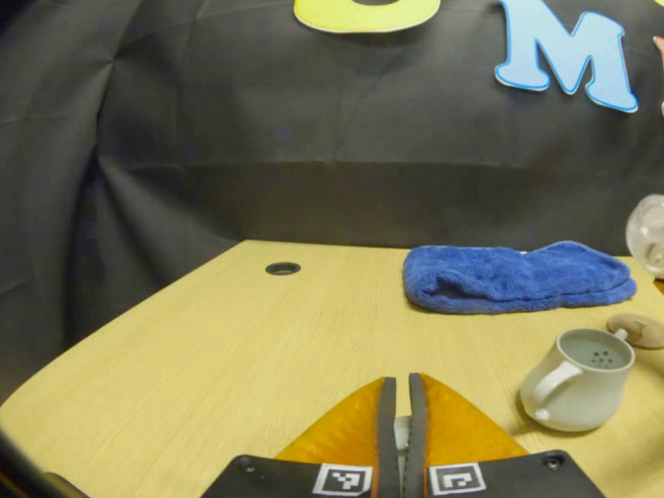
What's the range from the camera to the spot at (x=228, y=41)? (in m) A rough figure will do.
0.49 m
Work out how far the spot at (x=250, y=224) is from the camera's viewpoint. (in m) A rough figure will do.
0.67 m
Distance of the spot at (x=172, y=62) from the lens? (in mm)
505 mm
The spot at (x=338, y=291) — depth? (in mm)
444 mm
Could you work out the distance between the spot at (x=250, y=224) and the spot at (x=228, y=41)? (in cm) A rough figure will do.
45 cm
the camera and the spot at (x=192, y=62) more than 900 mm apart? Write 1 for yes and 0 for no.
0
